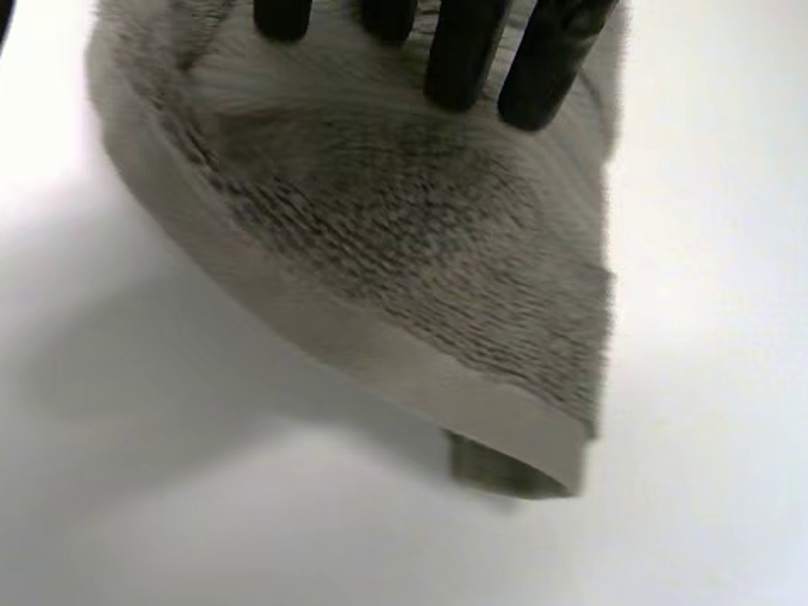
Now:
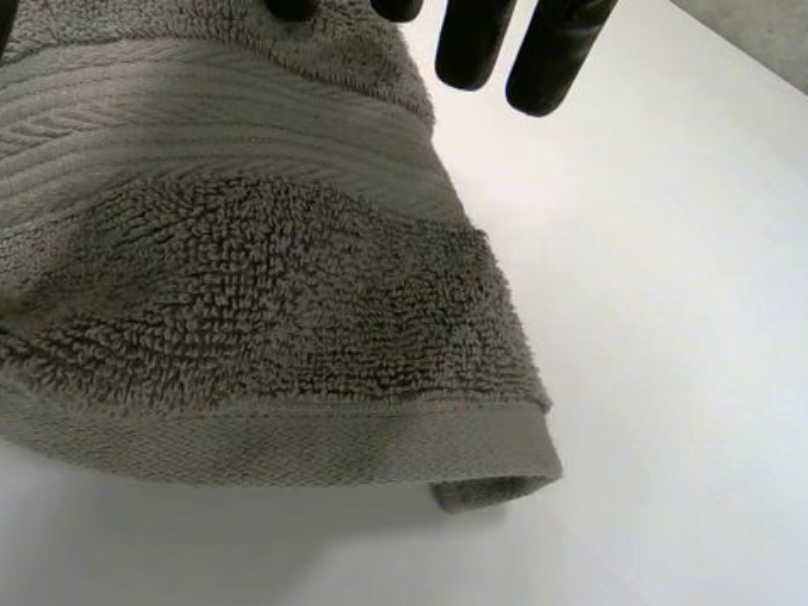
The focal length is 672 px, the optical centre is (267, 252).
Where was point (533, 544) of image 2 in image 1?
[531, 549]
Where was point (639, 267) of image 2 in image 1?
[752, 363]
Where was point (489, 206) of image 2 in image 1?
[626, 249]
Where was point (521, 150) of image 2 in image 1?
[684, 208]
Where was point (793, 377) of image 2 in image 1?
out of view
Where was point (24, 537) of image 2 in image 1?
[132, 357]
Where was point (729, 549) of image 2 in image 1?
out of view
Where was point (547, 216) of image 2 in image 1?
[680, 280]
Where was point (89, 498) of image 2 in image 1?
[188, 349]
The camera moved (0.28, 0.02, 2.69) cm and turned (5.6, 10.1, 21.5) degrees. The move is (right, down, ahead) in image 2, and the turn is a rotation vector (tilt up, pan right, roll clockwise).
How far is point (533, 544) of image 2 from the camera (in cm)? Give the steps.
Match in image 1: (531, 549)
Lens distortion: small
With the camera's turn undone = (531, 549) rotated by (-5.6, -10.1, -21.5) degrees = (510, 512)
Disparity in y = 512 - 544 = -32 px
Pixels from centre = 512 - 252 = 260 px
Depth = (focal length · move down - pixels from centre · move ahead) / disparity = (672 · 0.02 - 260 · 2.69) / (-32) = (13.44 - 699.4) / (-32) = -685.96 / (-32) = 21.4 cm
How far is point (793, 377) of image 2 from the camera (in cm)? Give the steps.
Match in image 1: out of view, so can't triangulate
Depth by eye ≈ 30.2 cm
